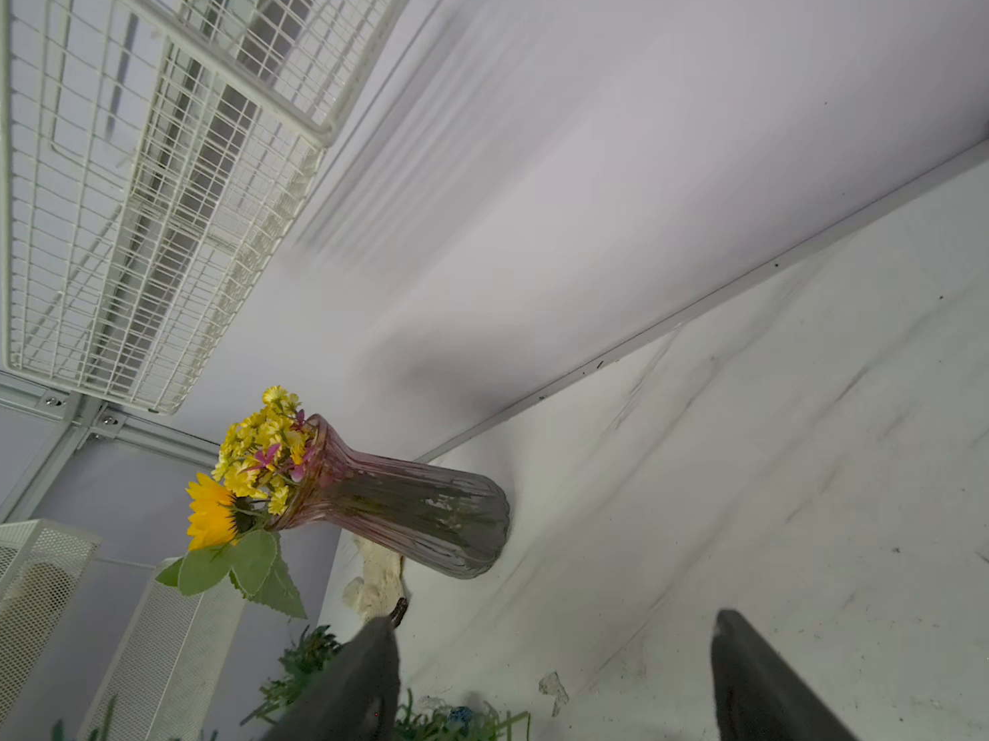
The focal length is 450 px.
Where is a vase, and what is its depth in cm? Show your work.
Pixel: (434, 511)
Edge pixels: (304, 475), (504, 543)
Size in the image = √((504 - 304)² + (543 - 475)²) = 211 px
Real size ≈ 20.6 cm
Distance from the camera = focal length · real size / size in the image = 450 · 20.6 / 211 = 43.9 cm
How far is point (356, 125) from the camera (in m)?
0.329
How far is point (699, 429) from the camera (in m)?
0.372
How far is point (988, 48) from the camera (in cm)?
28.0
